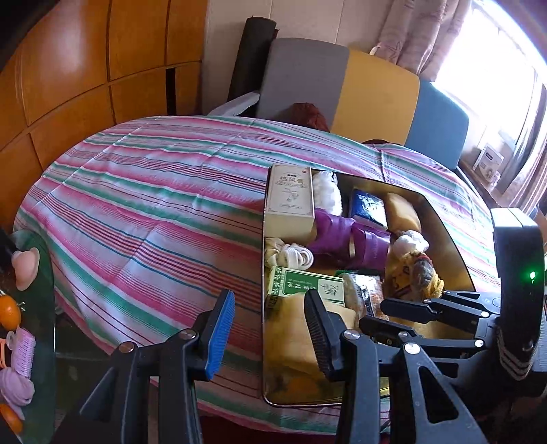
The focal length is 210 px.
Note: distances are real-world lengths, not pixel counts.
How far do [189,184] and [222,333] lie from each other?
0.288 meters

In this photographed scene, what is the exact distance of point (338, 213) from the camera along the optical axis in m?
0.258

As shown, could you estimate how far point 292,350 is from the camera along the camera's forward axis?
0.134 meters

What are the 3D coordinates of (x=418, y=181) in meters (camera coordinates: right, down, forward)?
(0.400, -0.152, 0.444)

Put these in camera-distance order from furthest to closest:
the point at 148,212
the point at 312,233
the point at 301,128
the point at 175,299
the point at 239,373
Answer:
the point at 301,128, the point at 148,212, the point at 312,233, the point at 175,299, the point at 239,373

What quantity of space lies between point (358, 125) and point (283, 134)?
601 mm

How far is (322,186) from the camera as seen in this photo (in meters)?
0.272

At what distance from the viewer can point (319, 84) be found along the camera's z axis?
0.774 m

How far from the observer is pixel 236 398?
0.471ft

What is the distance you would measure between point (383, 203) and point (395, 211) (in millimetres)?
28

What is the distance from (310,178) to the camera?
25.5 cm

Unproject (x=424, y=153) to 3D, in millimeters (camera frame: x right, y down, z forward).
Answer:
(800, -436, 797)

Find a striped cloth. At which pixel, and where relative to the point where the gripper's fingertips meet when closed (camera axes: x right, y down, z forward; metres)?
(144, 212), offset (-0.183, -0.074, 0.138)

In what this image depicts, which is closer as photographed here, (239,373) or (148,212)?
(239,373)

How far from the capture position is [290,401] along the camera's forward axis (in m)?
0.105

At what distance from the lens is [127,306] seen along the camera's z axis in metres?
0.179

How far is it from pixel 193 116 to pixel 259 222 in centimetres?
47.8

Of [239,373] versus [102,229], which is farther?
[102,229]
